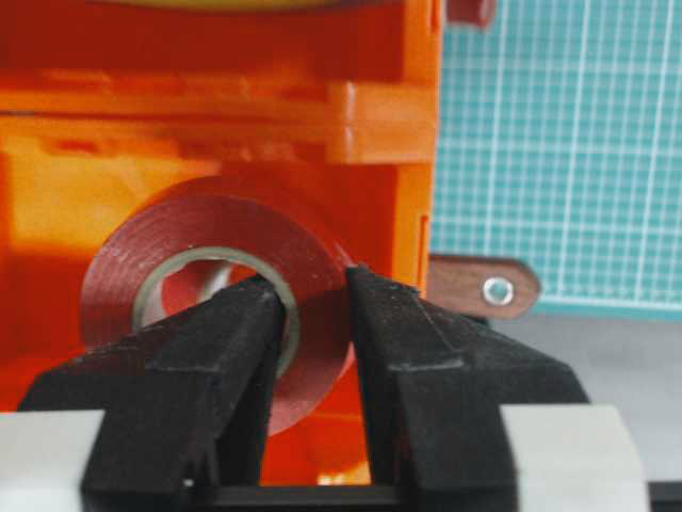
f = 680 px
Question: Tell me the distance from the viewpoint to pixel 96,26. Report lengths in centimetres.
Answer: 23.2 cm

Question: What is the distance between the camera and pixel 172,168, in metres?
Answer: 0.240 m

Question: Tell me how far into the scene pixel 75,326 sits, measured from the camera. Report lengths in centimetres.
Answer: 25.6 cm

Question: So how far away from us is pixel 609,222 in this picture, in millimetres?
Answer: 439 mm

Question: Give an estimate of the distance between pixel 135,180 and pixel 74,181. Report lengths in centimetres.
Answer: 2.4 cm

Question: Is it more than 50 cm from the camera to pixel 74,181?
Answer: Nope

